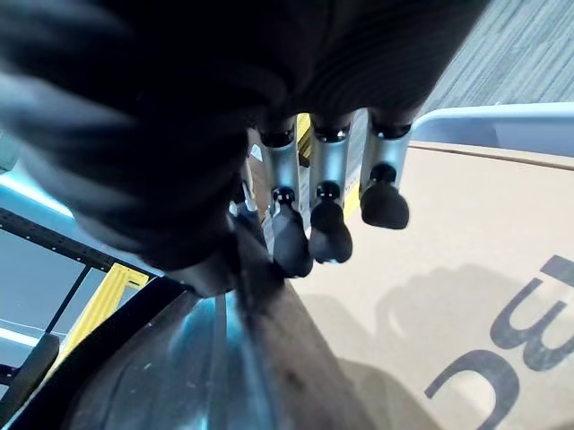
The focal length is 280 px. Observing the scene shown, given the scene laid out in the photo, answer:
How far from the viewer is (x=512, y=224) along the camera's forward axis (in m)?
0.201

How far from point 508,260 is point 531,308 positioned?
3.4 cm

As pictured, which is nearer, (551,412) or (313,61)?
(313,61)

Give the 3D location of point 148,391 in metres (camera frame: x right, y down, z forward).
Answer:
(-0.050, 0.065, 0.114)

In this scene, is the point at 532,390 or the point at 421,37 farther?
the point at 532,390

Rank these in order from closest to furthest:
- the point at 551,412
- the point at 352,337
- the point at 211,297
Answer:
the point at 211,297, the point at 551,412, the point at 352,337

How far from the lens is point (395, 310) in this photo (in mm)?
240

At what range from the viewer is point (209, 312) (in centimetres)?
10.1

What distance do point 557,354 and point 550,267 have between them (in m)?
0.051

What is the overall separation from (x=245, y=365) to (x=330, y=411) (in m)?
0.032

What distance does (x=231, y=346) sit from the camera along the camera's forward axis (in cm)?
8.4

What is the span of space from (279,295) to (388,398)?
0.556 feet

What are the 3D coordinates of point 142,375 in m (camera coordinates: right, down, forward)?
(-0.056, 0.063, 0.121)

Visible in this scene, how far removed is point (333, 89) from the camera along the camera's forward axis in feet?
0.270

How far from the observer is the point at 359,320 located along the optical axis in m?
0.264

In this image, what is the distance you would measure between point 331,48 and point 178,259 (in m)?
0.067

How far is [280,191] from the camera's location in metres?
0.136

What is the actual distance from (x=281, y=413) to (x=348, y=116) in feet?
0.329

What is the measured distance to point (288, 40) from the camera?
57 mm

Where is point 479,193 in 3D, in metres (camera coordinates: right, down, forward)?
(0.167, -0.029, 0.231)

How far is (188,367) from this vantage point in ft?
0.308

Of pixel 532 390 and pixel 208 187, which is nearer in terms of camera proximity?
pixel 208 187

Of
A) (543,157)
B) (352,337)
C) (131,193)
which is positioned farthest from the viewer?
(352,337)
